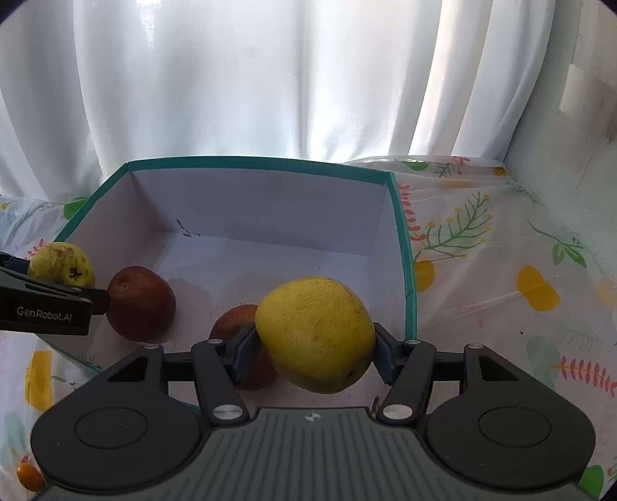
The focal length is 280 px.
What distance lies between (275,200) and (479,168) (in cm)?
39.8

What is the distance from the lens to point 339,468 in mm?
41

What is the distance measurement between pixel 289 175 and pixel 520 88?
0.448 meters

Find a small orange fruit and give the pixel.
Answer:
(29,476)

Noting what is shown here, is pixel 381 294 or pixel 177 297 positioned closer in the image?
pixel 381 294

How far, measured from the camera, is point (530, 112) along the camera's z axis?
36.4 centimetres

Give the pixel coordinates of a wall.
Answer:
[579,135]

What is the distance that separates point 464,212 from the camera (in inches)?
14.45

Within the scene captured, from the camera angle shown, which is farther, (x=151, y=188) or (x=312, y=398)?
(x=151, y=188)

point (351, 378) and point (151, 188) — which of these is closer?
point (351, 378)

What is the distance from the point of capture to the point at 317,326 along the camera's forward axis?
103 mm

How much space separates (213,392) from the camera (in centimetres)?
6.5

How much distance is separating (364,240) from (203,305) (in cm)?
17.8

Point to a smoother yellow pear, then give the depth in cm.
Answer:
[314,333], 10.2 cm

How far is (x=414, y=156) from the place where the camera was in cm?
44.3

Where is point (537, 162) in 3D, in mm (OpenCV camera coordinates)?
(421, -182, 390)

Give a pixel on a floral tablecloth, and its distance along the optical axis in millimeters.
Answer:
(501, 270), 300 millimeters

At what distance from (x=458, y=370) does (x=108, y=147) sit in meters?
0.468

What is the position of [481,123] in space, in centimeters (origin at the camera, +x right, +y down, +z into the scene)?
(30.4, -24.4, 40.8)

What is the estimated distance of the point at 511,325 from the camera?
9.90 inches

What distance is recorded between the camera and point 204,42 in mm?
259
